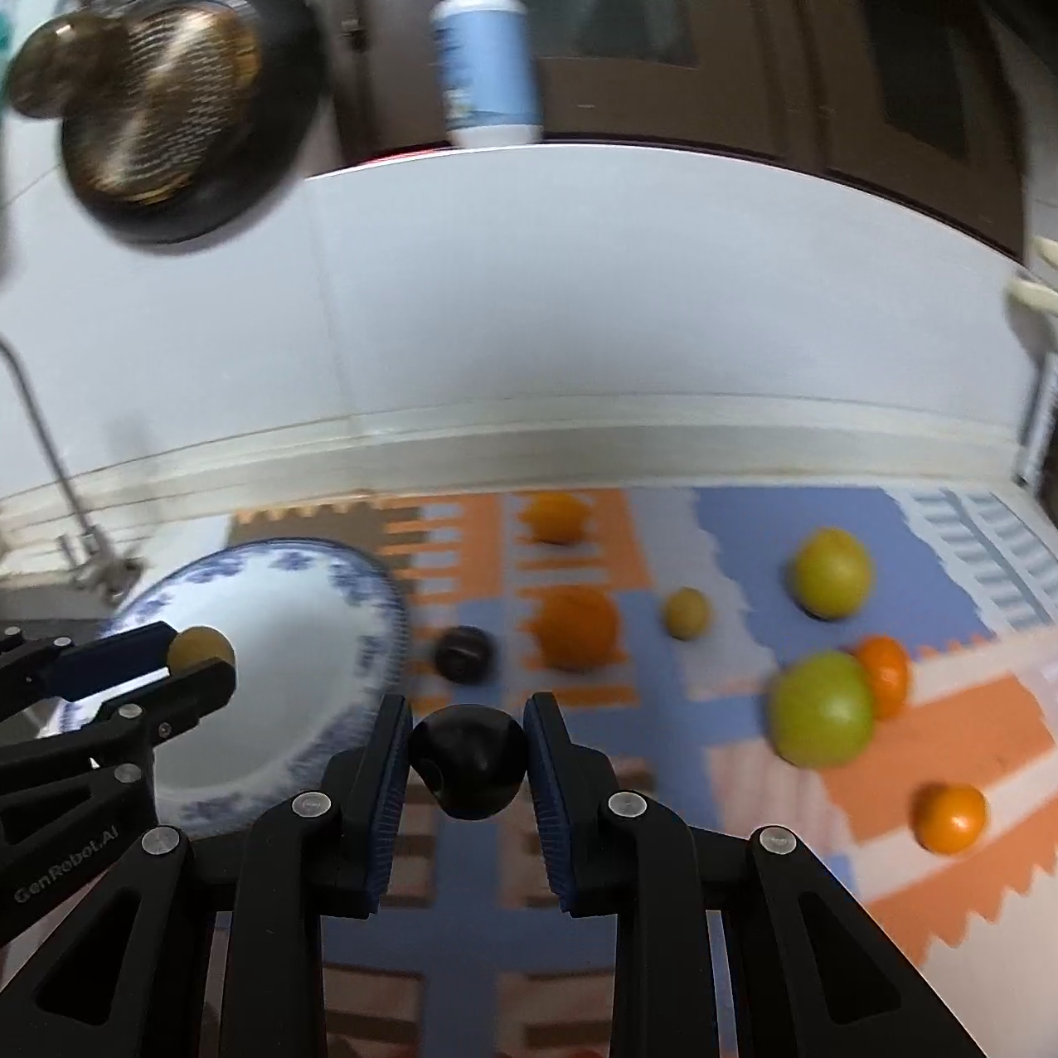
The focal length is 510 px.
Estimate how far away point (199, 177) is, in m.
0.22
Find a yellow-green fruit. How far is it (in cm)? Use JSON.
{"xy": [833, 570], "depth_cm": 21.2}
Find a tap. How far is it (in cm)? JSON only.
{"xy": [57, 468], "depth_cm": 28.8}
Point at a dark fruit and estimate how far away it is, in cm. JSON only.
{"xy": [463, 654], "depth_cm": 22.6}
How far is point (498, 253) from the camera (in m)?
0.29
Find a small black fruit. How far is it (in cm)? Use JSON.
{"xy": [468, 759], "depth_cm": 10.4}
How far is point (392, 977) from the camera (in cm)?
13.4
